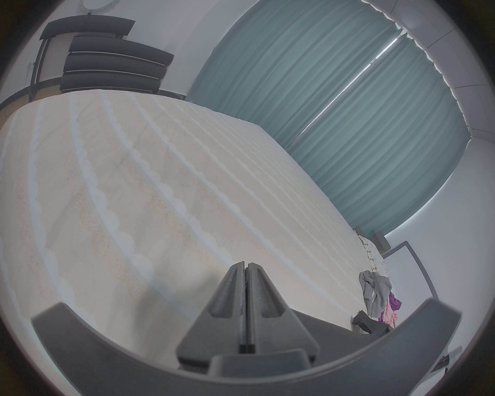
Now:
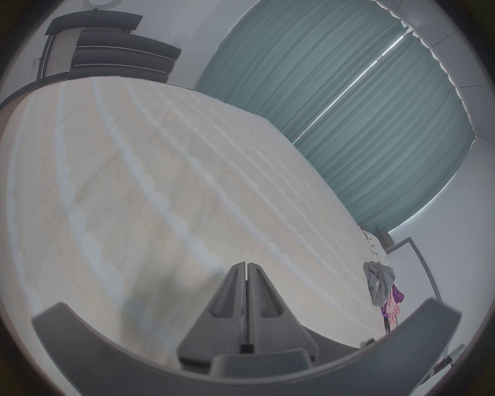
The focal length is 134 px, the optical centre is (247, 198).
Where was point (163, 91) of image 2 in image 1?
[143, 103]
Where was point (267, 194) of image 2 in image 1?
[251, 216]
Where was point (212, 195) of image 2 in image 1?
[183, 229]
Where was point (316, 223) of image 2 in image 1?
[307, 241]
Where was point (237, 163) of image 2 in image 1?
[217, 183]
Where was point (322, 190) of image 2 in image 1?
[316, 199]
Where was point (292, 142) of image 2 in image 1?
[285, 149]
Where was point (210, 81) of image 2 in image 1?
[203, 87]
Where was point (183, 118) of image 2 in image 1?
[160, 134]
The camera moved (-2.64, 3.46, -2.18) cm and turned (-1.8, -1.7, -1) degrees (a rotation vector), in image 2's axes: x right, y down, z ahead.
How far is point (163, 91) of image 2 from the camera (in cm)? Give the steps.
In image 1: (143, 103)
Lens distortion: too large to triangulate
Depth by eye ≈ 26.8 cm
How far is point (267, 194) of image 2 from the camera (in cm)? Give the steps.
In image 1: (251, 216)
Lens distortion: small
Without the rotation = (251, 216) rotated by (1.8, 1.7, 1) degrees = (255, 212)
Disparity in y = 212 - 194 = 18 px
Pixels from centre = 212 - 198 = 14 px
Depth = (focal length · move down - pixels from centre · move ahead) / disparity = (134 · 3.46 - 14 · (-2.18)) / 18 = (463.64 - (-30.52)) / 18 = 494.16 / 18 = 27.5 cm
